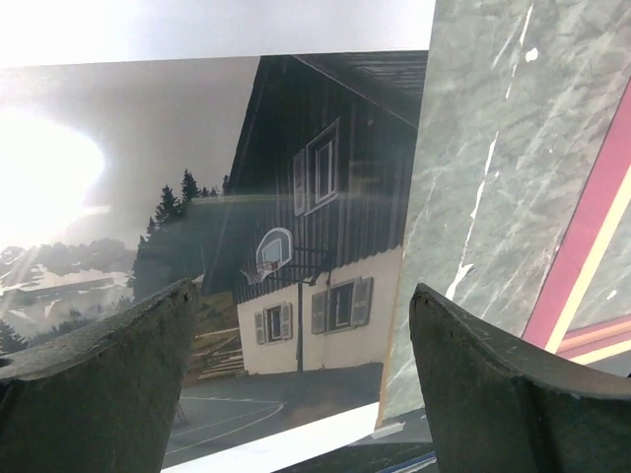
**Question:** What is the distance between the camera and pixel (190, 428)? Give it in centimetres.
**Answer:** 24.1 cm

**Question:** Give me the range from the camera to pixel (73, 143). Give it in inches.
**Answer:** 5.8 in

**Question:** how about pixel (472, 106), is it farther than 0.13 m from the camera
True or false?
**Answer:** true

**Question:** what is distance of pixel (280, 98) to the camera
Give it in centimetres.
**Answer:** 16.5 cm

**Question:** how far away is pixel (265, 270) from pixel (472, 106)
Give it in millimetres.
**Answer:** 127 mm

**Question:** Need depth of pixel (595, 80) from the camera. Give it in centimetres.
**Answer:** 22.3 cm

